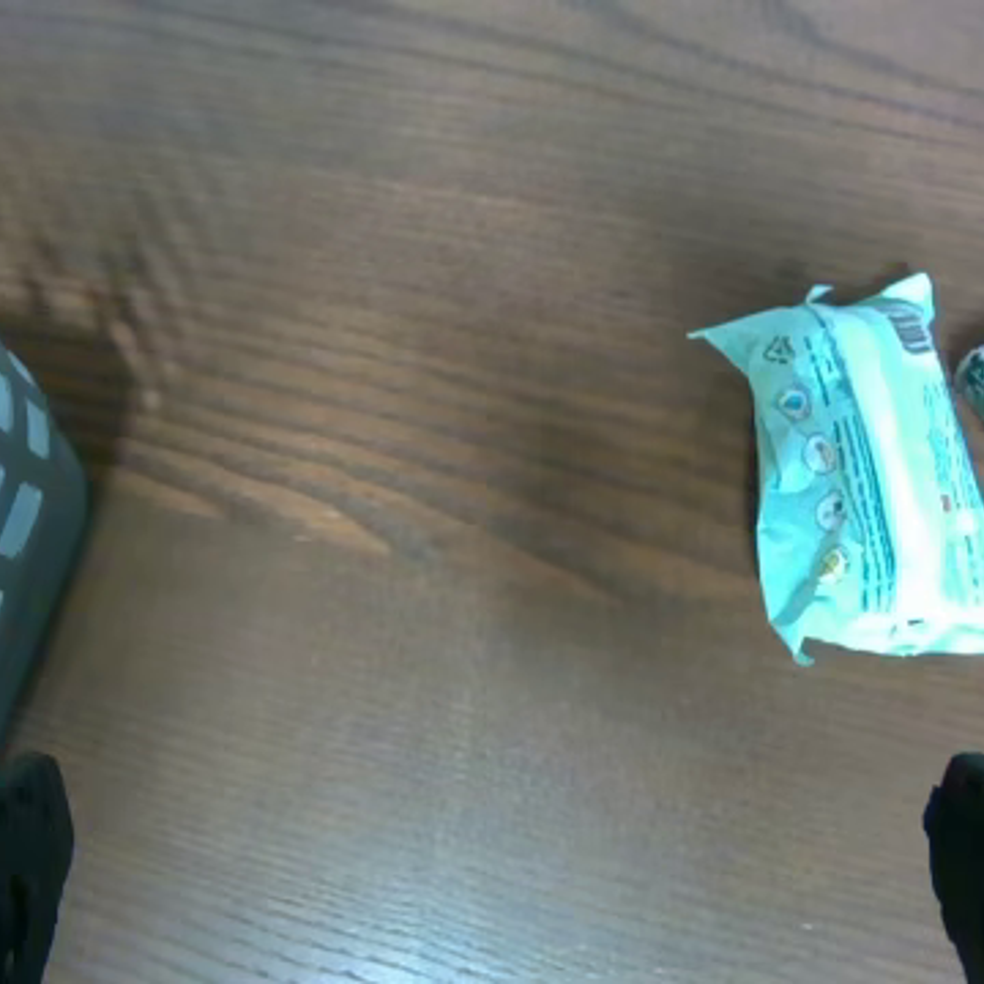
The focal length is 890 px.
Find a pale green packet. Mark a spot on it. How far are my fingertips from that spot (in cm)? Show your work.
Where the fingertips would meet: at (485, 808), depth: about 9.5 cm
Pale green packet: at (884, 583), depth: about 24.7 cm
Ahead = object depth - fingertip depth = 24.7 - 9.5 = 15.2 cm
Right of the fingertips: about 11.0 cm
Down from the fingertips: about -0.9 cm
Straight-line distance = sqrt(ahead^2 + right^2 + down^2) = sqrt(15.2^2 + 11.0^2 + (-0.9)^2) = 18.8 cm
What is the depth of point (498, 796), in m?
0.274
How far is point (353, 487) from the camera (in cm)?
30.8
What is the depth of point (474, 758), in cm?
27.8
